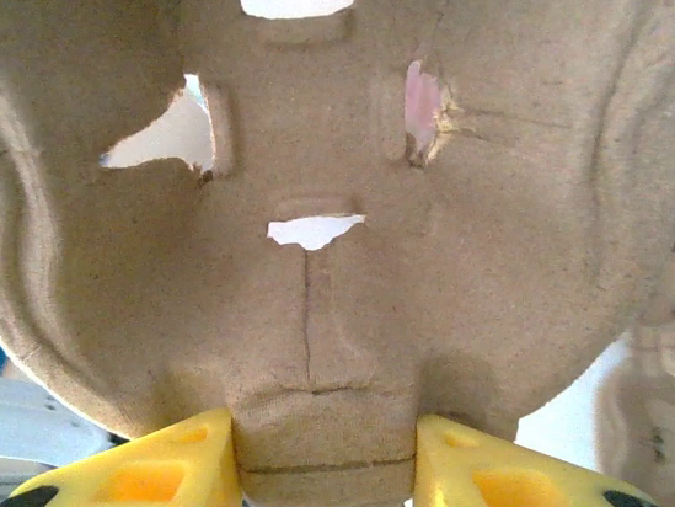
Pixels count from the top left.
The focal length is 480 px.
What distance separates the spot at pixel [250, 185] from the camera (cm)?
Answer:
9.7
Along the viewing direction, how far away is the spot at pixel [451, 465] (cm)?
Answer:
7.0
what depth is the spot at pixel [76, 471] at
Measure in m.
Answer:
0.066
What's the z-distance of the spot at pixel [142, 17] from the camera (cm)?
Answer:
8.4
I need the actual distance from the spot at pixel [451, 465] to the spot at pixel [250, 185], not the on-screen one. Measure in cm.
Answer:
6.2
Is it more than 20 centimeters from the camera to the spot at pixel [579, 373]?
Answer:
No.
